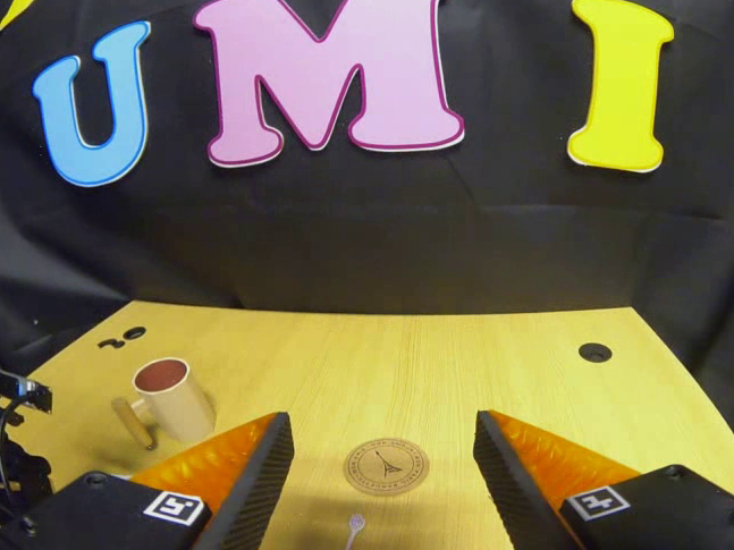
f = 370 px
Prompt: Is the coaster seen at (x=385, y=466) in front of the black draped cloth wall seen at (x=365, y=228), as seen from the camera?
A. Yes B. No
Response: A. Yes

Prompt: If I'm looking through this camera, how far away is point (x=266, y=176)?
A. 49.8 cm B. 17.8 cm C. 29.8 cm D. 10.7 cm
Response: A. 49.8 cm

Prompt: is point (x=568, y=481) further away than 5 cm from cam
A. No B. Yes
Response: B. Yes

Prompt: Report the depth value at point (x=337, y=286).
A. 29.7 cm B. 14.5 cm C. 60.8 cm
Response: C. 60.8 cm

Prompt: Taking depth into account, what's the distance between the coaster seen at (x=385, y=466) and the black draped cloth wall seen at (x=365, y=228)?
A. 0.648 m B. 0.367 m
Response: B. 0.367 m

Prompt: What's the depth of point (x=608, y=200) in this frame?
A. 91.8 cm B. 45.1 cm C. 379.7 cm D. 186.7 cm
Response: B. 45.1 cm

